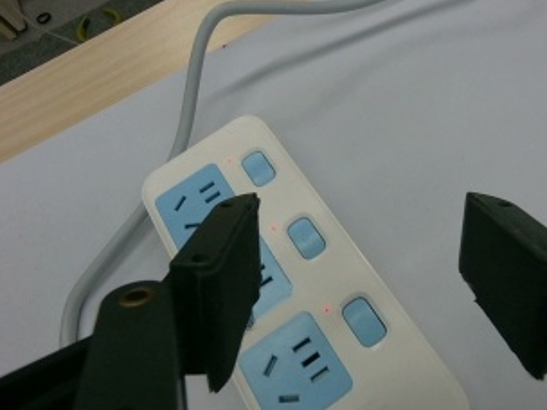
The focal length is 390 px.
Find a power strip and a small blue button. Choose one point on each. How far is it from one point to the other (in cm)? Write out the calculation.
Power strip: at (339, 353), depth ≈ 14.9 cm
Small blue button: at (306, 238), depth ≈ 17.0 cm
Gap across the image ≈ 4.4 cm
Depth gap = 17.0 - 14.9 = 2.1 cm
Distance = √(gap across the image² + depth gap²) = √(4.4² + 2.1²) = 4.9 cm
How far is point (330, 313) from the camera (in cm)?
15.6
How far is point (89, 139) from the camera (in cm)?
24.6
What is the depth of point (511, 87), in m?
0.218
